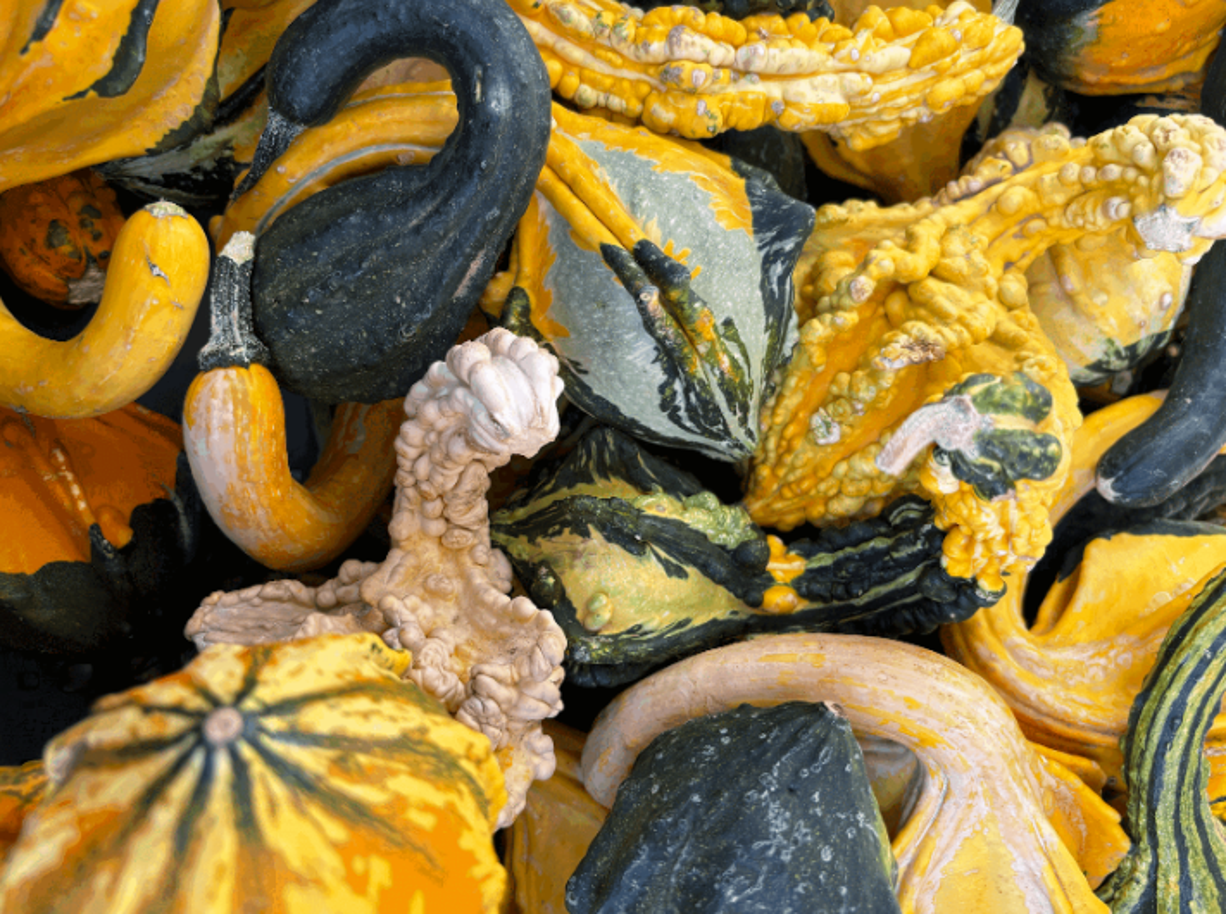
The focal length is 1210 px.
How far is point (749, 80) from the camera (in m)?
0.425
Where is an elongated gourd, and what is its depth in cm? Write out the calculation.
Position in the image: (259, 444)
Opposite edges: (218, 261), (331, 557)
Span in pixels = √((331 - 218)² + (557 - 261)²) = 317 px
Actual span ≈ 10.2 cm
Distance = focal length · actual span / span in pixels = 1210 · 10.2 / 317 = 38.9 cm
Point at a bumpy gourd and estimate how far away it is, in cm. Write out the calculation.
Position in the image: (445, 561)
Opposite edges: (476, 340), (500, 823)
Span in pixels = √((500 - 476)² + (823 - 340)²) = 484 px
Actual span ≈ 15.3 cm
Distance = focal length · actual span / span in pixels = 1210 · 15.3 / 484 = 38.2 cm
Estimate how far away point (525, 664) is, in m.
0.378
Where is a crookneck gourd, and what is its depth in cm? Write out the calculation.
Position in the image: (706, 566)
Opposite edges: (495, 542), (992, 597)
Span in pixels = √((992 - 495)² + (597 - 542)²) = 500 px
Actual span ≈ 18.2 cm
Distance = focal length · actual span / span in pixels = 1210 · 18.2 / 500 = 44.0 cm
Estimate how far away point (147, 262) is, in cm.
36.0
